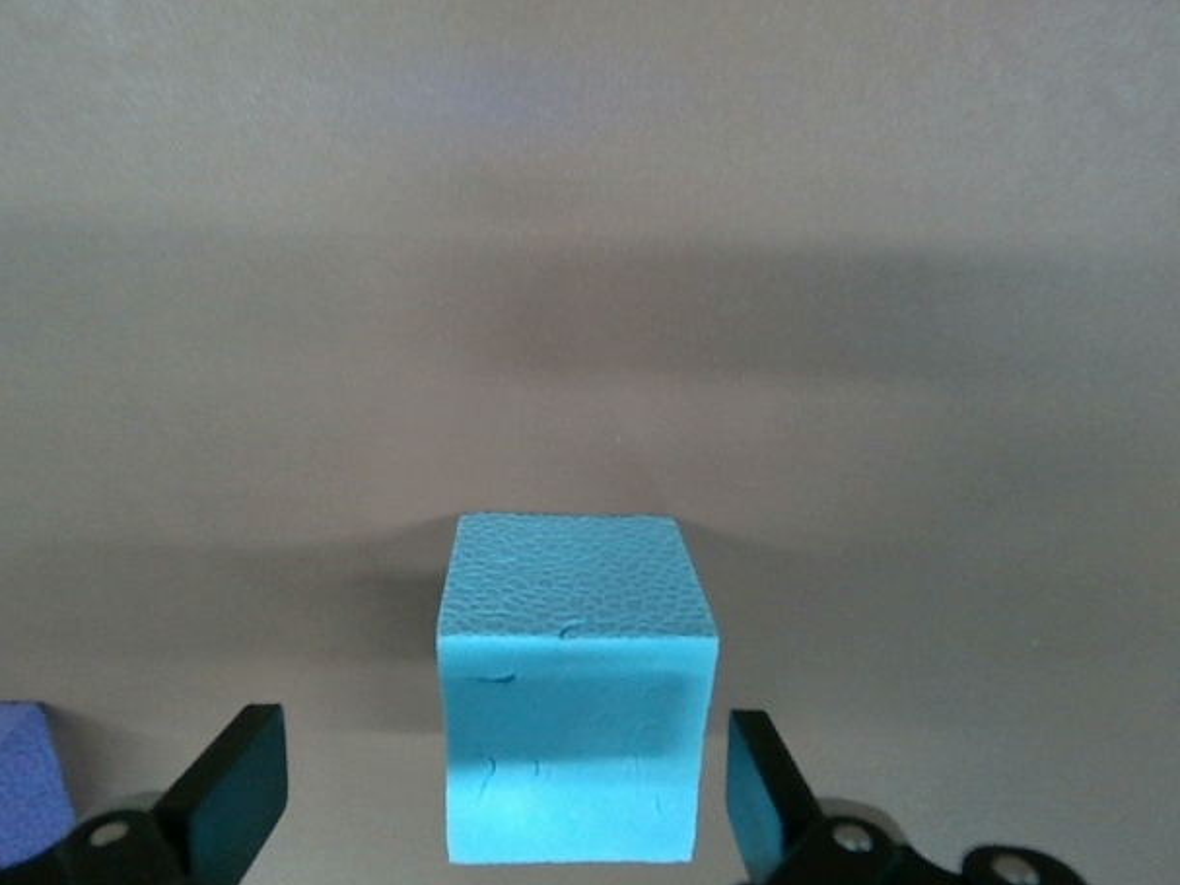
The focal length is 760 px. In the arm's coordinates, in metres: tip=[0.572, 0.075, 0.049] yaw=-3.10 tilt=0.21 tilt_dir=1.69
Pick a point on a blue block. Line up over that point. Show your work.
Blue block: pixel (574, 693)
Spot straight below the gripper: (513, 726)
Error right in the picture ≈ 0.013 m
Error up in the picture ≈ 0.010 m
Picture right, in the arm's axes = (cos(yaw), sin(yaw)) = (cos(-3.10), sin(-3.10)) = (-0.999, -0.042)
Picture up, in the arm's axes = (-sin(yaw), cos(yaw)) = (0.042, -0.999)
Move = error right × picture right + error up × picture up = 0.013 × (-0.999, -0.042) + 0.010 × (0.042, -0.999) = (-0.013, -0.011) m
New position = tip + move = (0.572, 0.075) + (-0.013, -0.011) = (0.559, 0.064) m
Length of the move = √((-0.013)² + (-0.011)²) = 0.017 m
Lined up to begin with (within 0.02 m)? 0.017 < 0.02, so yes
